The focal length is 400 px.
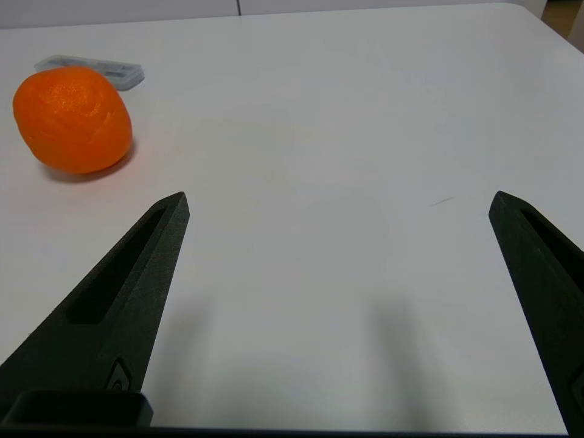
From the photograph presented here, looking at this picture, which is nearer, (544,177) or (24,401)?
(24,401)

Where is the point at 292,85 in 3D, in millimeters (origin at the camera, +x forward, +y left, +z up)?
(396, -1, 133)

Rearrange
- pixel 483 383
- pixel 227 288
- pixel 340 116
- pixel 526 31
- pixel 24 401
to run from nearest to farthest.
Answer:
pixel 24 401 → pixel 483 383 → pixel 227 288 → pixel 340 116 → pixel 526 31

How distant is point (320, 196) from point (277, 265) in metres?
0.065

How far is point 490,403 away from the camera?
0.554 ft

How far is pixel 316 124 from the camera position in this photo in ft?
1.116

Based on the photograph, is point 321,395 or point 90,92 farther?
point 90,92

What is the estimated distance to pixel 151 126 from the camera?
35.6cm

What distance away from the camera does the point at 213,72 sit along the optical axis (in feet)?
1.416

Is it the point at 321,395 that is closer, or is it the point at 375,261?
the point at 321,395

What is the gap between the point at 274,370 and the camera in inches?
7.40

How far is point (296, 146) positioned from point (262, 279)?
5.23 inches

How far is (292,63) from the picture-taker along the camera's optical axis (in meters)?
0.434

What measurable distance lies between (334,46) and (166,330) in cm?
37.9

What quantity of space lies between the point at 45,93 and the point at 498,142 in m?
0.325

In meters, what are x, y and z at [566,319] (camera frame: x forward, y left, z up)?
(0.085, -0.061, -0.022)

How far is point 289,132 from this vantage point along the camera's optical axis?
0.335m

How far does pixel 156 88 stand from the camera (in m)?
0.411

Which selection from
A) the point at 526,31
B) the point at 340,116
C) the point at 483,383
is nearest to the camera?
the point at 483,383

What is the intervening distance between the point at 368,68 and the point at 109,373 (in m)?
0.400

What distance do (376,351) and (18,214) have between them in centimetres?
26.0

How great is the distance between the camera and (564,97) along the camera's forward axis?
34.8cm

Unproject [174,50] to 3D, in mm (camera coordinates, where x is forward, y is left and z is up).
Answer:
(482, 141, 202)
